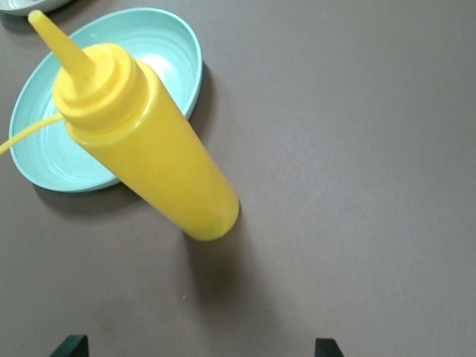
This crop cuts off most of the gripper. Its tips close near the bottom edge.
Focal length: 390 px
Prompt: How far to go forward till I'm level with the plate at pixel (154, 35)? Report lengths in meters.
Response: 0.232 meters in the pointing direction.

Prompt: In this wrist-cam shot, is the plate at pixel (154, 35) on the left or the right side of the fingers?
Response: For the plate at pixel (154, 35), it's left.

